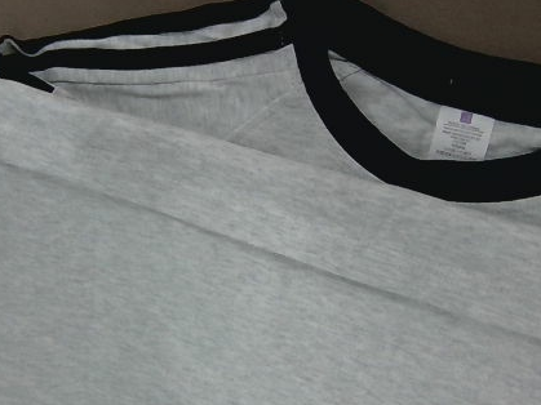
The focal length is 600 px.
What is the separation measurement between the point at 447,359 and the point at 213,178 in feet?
0.471

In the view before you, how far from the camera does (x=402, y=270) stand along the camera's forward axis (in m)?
0.290

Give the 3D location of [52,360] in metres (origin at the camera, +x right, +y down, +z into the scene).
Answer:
(-0.130, 0.094, 0.360)

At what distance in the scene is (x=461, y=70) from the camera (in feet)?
0.911

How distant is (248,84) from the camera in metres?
0.309

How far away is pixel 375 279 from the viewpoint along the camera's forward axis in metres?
0.295

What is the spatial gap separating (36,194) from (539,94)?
0.901 feet

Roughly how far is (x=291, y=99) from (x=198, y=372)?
15.6 centimetres

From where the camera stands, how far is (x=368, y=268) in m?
0.295

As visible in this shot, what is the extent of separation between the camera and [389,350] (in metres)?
0.301

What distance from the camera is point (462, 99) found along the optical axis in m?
0.280

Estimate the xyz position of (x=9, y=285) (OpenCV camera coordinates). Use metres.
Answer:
(-0.159, 0.051, 0.366)

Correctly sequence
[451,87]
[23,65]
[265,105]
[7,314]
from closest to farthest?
1. [451,87]
2. [265,105]
3. [23,65]
4. [7,314]

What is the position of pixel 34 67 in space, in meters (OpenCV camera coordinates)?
(-0.137, -0.078, 0.337)

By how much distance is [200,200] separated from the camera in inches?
12.29

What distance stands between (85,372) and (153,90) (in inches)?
6.71

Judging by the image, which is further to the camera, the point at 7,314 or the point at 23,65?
the point at 7,314

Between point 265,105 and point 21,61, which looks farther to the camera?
point 21,61

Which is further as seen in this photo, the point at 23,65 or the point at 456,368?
the point at 23,65

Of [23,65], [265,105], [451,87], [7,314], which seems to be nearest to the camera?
[451,87]

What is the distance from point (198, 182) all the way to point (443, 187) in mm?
122

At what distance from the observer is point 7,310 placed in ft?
1.205
